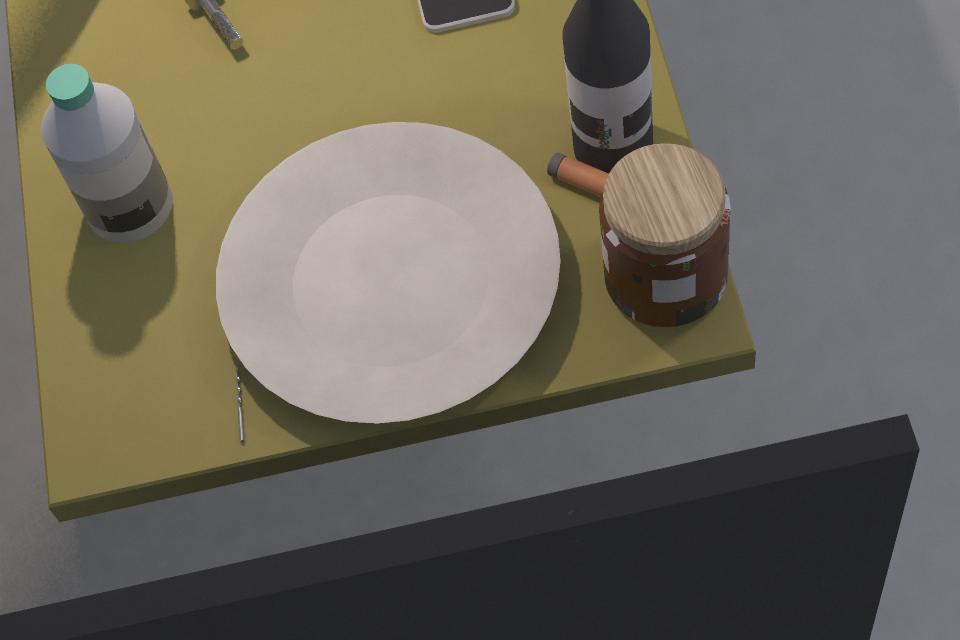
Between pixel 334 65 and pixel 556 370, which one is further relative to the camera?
pixel 334 65

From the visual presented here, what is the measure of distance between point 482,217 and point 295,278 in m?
0.145

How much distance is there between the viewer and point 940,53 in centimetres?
214.5

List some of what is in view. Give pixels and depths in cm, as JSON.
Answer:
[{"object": "bolt", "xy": [218, 20], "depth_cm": 145.3}, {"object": "plate", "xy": [387, 272], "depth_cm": 134.4}]

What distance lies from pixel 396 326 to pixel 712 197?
0.829 ft

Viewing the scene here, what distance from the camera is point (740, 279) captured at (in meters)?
2.028

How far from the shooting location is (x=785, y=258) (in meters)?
2.035

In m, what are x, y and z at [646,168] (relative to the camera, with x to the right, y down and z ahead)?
(0.112, -0.102, 1.235)

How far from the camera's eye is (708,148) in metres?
2.115

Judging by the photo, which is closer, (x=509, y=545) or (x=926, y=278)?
(x=509, y=545)

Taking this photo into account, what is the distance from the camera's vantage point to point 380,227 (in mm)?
1363

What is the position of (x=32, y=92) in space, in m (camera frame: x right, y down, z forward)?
(-0.356, -0.181, 1.461)

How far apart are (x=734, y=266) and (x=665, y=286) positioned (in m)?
0.807

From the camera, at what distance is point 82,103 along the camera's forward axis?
1.263 metres

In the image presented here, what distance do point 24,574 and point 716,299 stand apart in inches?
37.83

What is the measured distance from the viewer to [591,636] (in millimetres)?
1045

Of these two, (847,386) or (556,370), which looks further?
(847,386)

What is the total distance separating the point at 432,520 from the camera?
909 mm
